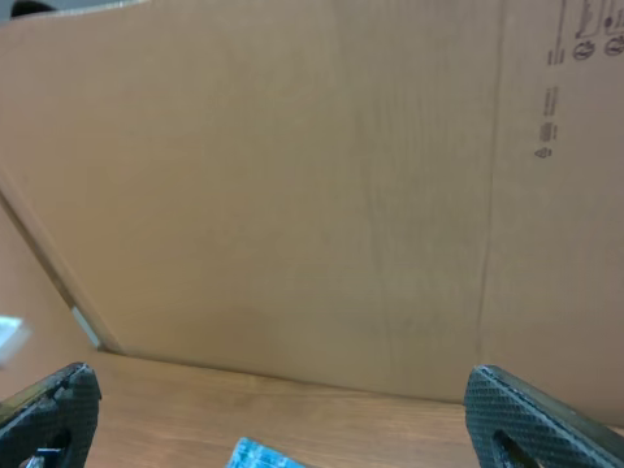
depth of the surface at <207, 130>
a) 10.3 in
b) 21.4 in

b

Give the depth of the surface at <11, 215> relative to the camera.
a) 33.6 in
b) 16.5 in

a

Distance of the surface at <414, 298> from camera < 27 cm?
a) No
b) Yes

a

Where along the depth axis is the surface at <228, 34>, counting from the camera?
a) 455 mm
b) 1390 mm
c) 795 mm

a

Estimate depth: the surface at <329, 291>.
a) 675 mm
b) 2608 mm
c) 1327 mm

a

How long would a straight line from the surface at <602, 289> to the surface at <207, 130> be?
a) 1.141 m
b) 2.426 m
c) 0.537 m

c

